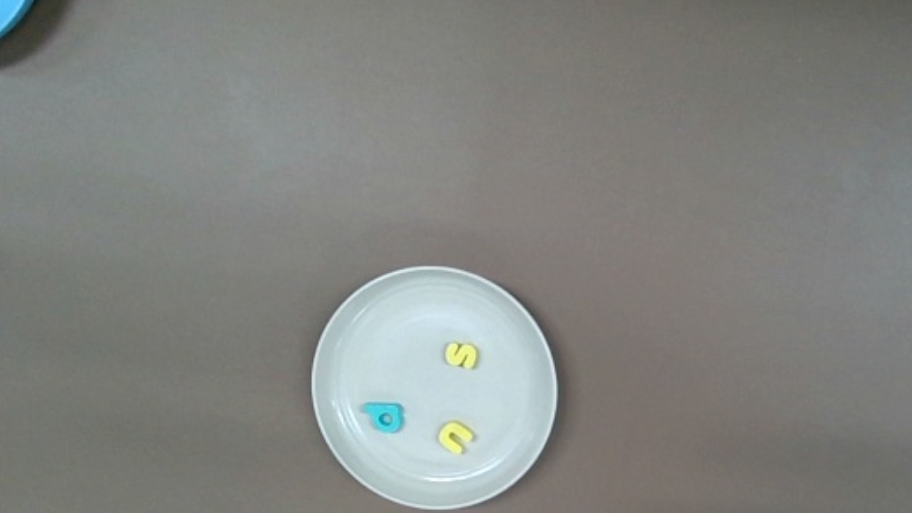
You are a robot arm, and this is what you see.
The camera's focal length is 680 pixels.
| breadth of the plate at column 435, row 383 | 19.8 cm |
